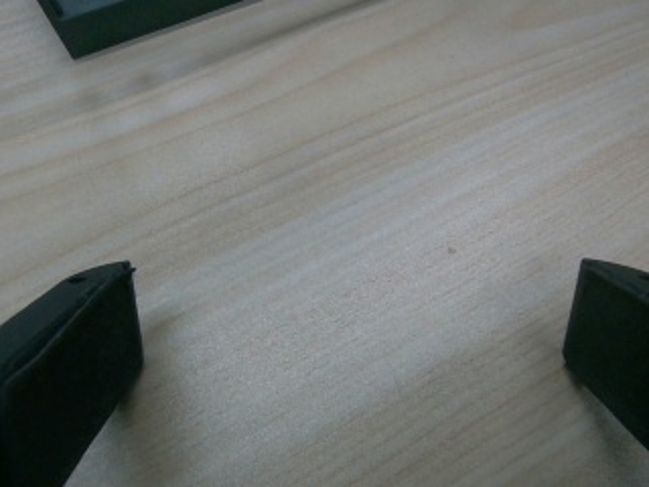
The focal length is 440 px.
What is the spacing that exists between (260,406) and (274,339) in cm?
1.5

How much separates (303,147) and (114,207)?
53 millimetres

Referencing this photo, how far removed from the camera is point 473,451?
0.295ft

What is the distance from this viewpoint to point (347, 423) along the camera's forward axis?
0.092 meters

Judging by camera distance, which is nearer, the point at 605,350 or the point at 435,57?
the point at 605,350

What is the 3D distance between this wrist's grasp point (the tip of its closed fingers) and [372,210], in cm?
1.7

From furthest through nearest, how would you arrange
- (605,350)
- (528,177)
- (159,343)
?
(528,177) → (159,343) → (605,350)

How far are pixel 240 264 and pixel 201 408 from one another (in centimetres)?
3.4

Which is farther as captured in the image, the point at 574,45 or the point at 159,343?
the point at 574,45

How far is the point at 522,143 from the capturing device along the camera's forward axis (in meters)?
0.127

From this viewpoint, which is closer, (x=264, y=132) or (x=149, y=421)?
(x=149, y=421)

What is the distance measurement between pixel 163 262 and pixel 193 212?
1.6 cm

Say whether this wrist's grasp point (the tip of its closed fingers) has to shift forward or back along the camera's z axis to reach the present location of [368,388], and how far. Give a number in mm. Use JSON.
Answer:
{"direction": "back", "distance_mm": 19}

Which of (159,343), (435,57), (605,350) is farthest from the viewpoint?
(435,57)

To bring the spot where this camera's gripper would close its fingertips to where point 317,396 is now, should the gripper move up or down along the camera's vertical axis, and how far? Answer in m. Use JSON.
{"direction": "down", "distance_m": 0.025}

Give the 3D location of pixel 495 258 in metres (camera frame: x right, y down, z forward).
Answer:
(0.042, 0.004, 0.110)

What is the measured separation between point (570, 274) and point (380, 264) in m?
0.047

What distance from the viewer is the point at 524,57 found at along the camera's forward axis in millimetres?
143

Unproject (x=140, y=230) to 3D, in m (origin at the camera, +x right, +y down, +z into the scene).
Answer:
(-0.047, -0.003, 0.111)

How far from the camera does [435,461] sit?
89 millimetres

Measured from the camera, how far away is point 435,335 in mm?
101

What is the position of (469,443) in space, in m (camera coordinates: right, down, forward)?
(0.030, 0.041, 0.091)

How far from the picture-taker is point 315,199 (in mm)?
117

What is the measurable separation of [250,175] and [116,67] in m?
0.061

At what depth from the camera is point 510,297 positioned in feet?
0.346

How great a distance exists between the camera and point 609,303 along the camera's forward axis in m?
0.075

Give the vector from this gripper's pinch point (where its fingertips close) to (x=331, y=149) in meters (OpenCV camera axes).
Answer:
(-0.006, -0.034, 0.011)
